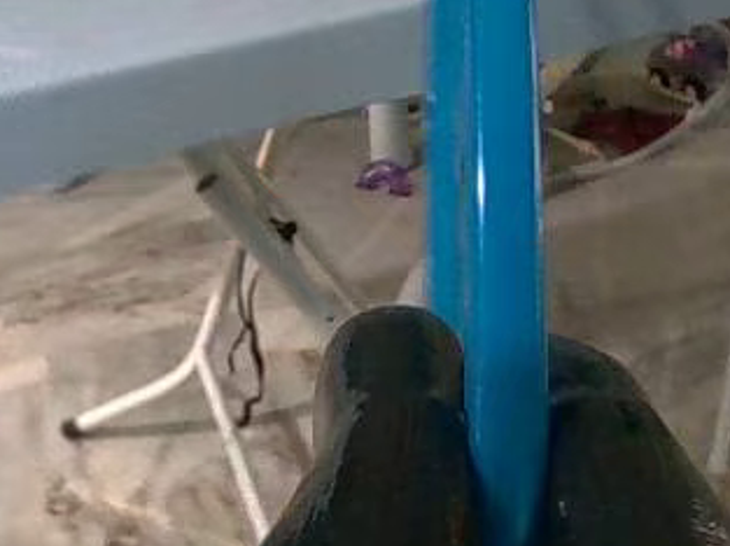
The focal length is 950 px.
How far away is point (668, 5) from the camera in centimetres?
44.1

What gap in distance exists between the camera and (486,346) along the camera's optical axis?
0.072 metres

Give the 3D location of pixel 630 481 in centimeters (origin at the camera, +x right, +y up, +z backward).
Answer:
(1.9, -1.5, -6.6)

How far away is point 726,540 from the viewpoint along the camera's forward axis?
62 mm

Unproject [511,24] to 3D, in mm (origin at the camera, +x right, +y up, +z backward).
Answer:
(13, 22, -84)

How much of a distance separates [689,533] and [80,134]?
0.350m

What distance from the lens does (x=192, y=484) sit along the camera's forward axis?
1152 millimetres

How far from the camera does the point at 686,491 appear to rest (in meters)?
0.066

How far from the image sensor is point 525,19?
85mm

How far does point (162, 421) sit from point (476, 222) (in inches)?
47.88

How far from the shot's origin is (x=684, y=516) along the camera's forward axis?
63 millimetres

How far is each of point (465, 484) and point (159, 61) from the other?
334 mm

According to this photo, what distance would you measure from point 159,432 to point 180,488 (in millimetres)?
107

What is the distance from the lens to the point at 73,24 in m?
0.422

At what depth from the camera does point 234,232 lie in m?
0.704

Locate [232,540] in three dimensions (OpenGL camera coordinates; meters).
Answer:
(-0.152, -0.306, -1.078)
